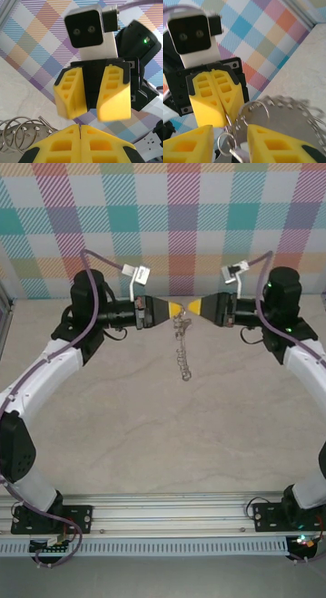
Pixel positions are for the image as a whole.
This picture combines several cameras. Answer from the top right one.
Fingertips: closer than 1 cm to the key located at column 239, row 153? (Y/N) N
